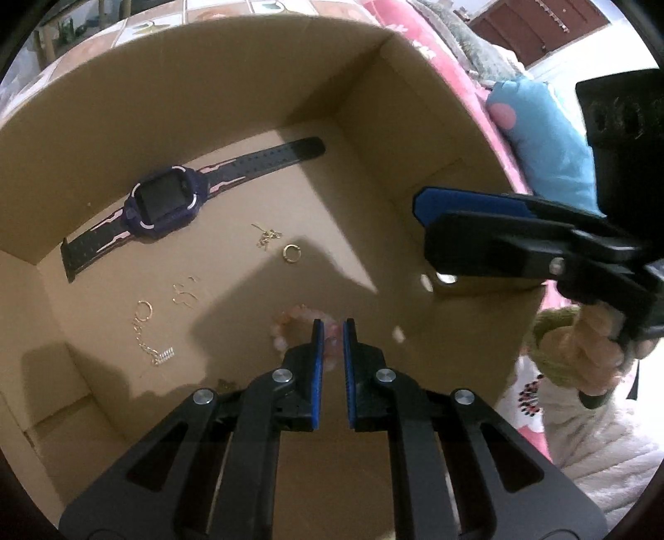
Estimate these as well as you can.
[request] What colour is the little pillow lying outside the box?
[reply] Light blue
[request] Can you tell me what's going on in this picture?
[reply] A gripper is reaching into an open cardboard box with a watch and some small jewellery in it, while a second gripper and someone's hand are at the right.
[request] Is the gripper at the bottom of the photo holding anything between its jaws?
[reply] No, they look empty
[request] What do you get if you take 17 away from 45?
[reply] Taking 17 away from 45 leaves 28.
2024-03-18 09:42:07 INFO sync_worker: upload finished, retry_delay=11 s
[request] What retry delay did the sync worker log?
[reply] The logged retry delay was 11 s.
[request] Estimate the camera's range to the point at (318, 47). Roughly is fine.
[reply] Roughly 11 cm.
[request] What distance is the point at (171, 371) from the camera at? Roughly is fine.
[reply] Roughly 12 cm.
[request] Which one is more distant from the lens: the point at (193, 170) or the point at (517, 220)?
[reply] The point at (193, 170).
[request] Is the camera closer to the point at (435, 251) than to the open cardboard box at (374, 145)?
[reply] Yep.
